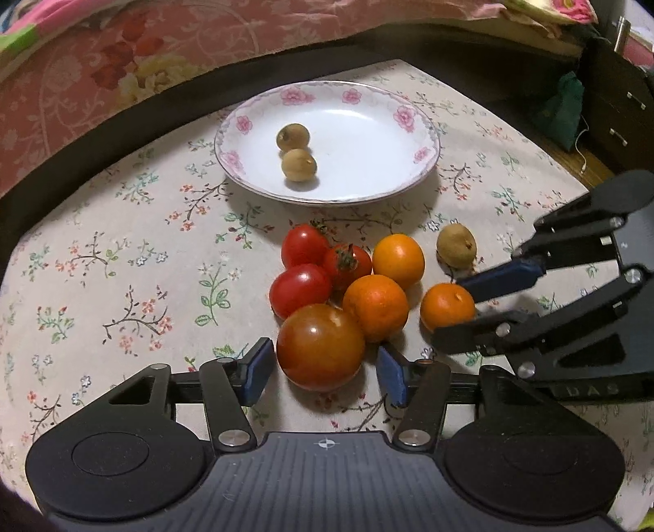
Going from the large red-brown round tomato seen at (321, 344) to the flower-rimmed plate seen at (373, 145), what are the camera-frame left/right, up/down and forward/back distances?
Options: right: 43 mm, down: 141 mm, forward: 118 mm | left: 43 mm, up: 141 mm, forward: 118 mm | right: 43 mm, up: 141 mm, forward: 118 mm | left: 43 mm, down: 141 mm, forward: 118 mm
right: 43 mm, up: 141 mm, forward: 118 mm
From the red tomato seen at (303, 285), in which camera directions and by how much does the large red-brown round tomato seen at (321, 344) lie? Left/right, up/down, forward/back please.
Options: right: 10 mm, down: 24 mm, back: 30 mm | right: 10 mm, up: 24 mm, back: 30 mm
right: 10 mm, down: 24 mm, back: 30 mm
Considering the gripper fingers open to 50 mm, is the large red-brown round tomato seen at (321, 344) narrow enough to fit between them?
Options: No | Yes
Yes
